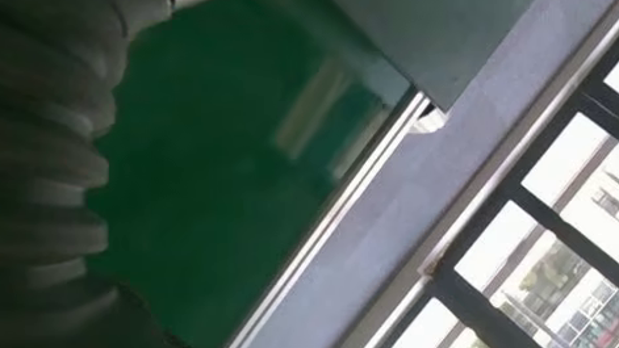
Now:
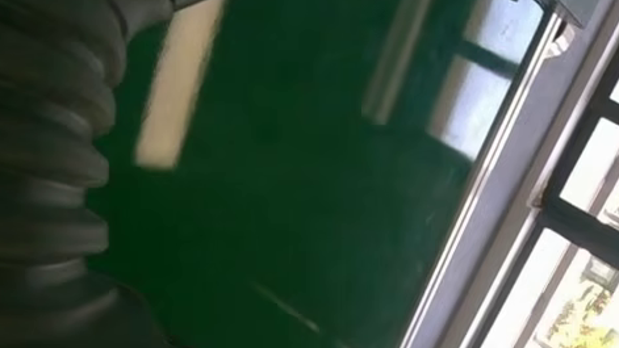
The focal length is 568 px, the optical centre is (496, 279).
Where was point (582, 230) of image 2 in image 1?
[471, 307]
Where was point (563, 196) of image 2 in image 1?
[457, 269]
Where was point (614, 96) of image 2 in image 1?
[525, 183]
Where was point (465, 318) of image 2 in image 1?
out of view
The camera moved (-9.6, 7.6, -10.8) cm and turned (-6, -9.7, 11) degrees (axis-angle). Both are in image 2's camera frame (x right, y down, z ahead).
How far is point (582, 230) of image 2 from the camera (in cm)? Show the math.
Same point in image 1: (471, 307)
Lens distortion: small
With the camera's turn undone = (471, 307) rotated by (6, 9.7, -11) degrees = (567, 243)
Disparity in x = 567 - 582 = -15 px
Pixels from centre = 567 - 496 = 71 px
Depth = (focal length × move right - pixels from centre × move ahead) / disparity = (568 × (-9.6) - 71 × (-10.8)) / (-15) = (-5452.8 - (-766.8)) / (-15) = -4686 / (-15) = 312.4 cm
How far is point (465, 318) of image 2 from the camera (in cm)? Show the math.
Same point in image 1: out of view, so can't triangulate
Depth by eye ≈ 329.9 cm
